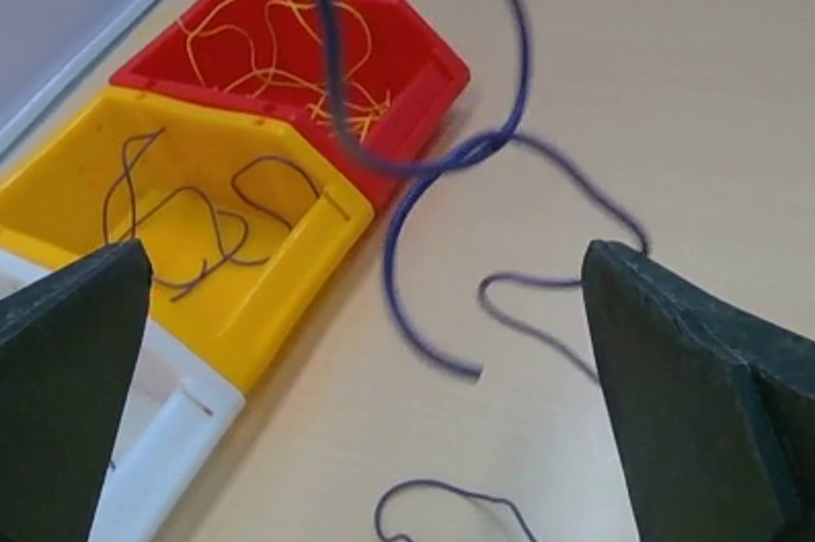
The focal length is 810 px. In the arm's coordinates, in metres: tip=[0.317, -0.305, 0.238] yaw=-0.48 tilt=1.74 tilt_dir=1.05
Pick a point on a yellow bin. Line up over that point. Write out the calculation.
Yellow bin: at (247, 218)
Where the gripper would land: below the image
Gap right in the image ≈ -0.130 m
Gap up in the image ≈ 0.238 m
Image right, in the arm's axes = (cos(yaw), sin(yaw)) = (cos(-0.48), sin(-0.48)) = (0.887, -0.462)
Image up, in the arm's axes = (-sin(yaw), cos(yaw)) = (0.462, 0.887)
Move = gap right · image right + gap up · image up = -0.130 · (0.887, -0.462) + 0.238 · (0.462, 0.887) = (-0.005, 0.271) m
New position = tip + move = (0.317, -0.305) + (-0.005, 0.271) = (0.312, -0.034) m
Distance to move = √((-0.005)² + 0.271²) = 0.271 m
Lined up to begin with (within 0.02 m)? 0.271 ≥ 0.02, so no
